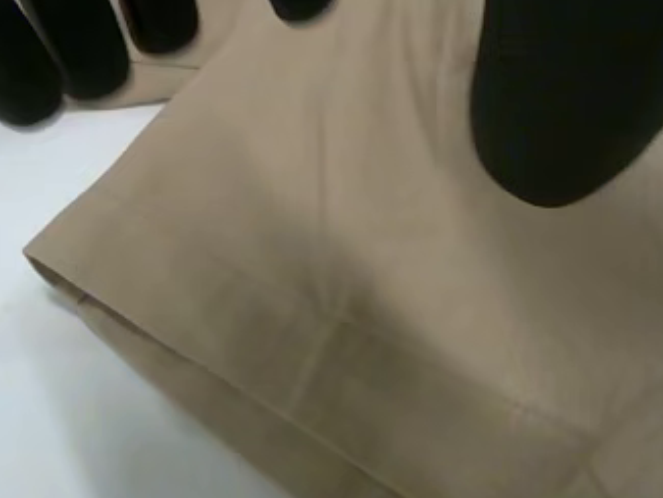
Order pixel (139, 480) and pixel (39, 347) by distance to the camera: which is closest? Format: JSON
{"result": "pixel (139, 480)"}

I need to know which is nearer the camera, pixel (457, 423) or pixel (143, 258). Format: JSON
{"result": "pixel (457, 423)"}

Kindly provide the distance between pixel (39, 347) and pixel (457, 423). Give it in inches. Round it. Format: JSON
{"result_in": 6}

Would pixel (221, 329) be more than 4 inches from the camera in this shot? Format: JSON
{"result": true}

Please compute the straight-line distance between pixel (221, 329) and pixel (139, 480). Give it in inches. Round it. Format: JSON
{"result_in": 2}

